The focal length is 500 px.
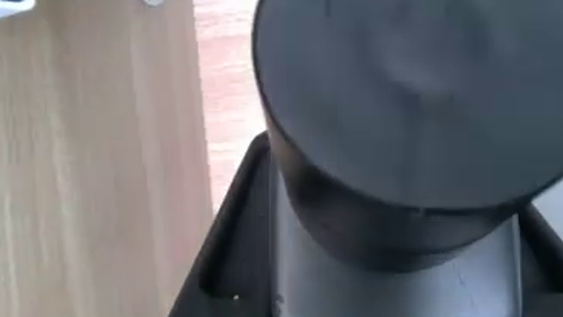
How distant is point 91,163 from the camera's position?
0.453m

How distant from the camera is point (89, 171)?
1.480ft

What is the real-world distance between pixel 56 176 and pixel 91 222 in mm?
55

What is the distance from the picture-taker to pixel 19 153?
0.391 m

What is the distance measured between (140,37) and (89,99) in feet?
0.316

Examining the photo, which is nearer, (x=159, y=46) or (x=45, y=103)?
(x=45, y=103)

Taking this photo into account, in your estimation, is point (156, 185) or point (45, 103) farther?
point (156, 185)

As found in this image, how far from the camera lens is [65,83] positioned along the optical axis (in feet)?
1.414

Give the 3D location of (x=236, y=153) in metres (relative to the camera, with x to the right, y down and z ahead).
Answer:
(-0.051, -0.006, 0.597)

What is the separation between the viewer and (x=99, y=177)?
0.460 meters

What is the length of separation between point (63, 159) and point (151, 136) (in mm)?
110

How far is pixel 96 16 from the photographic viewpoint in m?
0.463

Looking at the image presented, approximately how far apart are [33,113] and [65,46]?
0.065 m

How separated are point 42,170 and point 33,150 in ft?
0.057

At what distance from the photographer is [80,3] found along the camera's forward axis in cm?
44.8

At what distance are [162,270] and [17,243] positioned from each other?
16.9 cm

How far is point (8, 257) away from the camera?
0.381 meters

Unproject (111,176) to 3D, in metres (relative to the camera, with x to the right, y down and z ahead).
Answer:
(-0.153, 0.016, 0.473)

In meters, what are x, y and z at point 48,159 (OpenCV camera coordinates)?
(-0.183, 0.001, 0.414)

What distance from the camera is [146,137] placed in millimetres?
516
